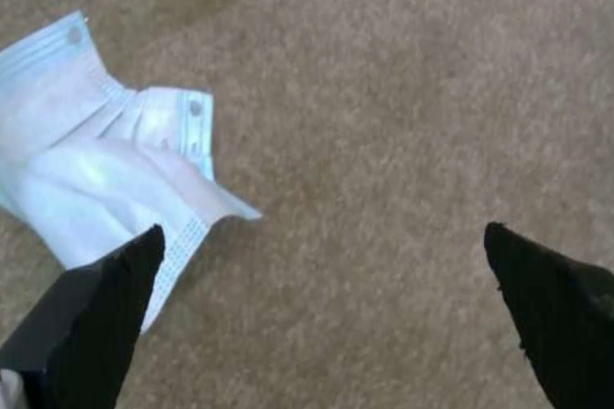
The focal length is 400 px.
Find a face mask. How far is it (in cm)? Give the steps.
Location: (95, 161)
Edges: (38, 233), (168, 88)
Span in pixels = √((168 - 38)² + (233 - 88)²) = 195 px
Physical span ≈ 8.6 cm
Distance = focal length · physical span / span in pixels = 400 · 8.6 / 195 = 17.6 cm
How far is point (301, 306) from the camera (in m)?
0.188
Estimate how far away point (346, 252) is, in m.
0.205
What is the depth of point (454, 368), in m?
0.187
